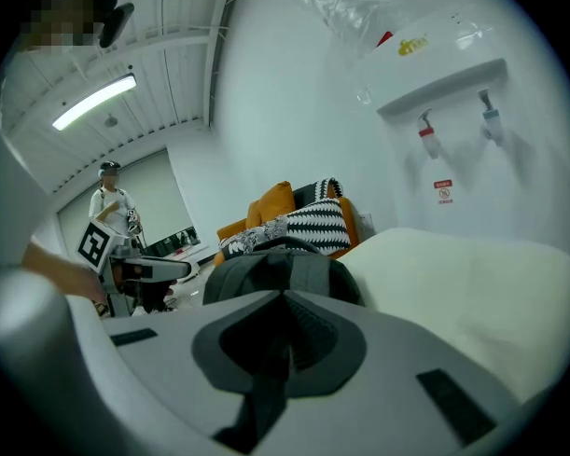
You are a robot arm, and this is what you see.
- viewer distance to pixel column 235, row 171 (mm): 2100
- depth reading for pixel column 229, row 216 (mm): 2745
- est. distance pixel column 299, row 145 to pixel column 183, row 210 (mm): 2798
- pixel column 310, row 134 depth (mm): 724
